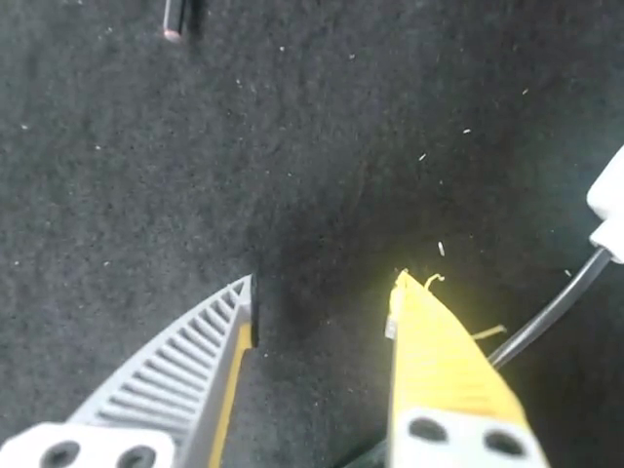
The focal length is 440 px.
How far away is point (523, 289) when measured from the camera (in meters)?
0.14

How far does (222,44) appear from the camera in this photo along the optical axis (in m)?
0.13

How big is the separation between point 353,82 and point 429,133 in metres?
0.03

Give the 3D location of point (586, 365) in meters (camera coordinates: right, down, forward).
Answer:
(0.089, 0.042, 0.138)

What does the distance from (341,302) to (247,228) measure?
38 mm

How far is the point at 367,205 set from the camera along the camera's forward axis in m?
0.14

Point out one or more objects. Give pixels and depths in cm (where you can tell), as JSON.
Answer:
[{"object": "black table", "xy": [147, 175], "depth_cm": 13.8}, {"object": "cord", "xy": [551, 312]}]

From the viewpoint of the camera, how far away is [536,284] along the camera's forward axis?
137mm

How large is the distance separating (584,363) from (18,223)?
0.599ft

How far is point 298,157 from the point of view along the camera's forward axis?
0.447 feet

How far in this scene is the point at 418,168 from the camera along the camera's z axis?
0.443 ft

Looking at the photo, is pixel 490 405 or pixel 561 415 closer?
pixel 490 405

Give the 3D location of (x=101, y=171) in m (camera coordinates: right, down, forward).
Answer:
(-0.062, -0.018, 0.139)

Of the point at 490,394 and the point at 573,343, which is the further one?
the point at 573,343

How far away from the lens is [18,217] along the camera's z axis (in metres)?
0.14

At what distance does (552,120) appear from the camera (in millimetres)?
133

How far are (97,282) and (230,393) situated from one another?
0.07m
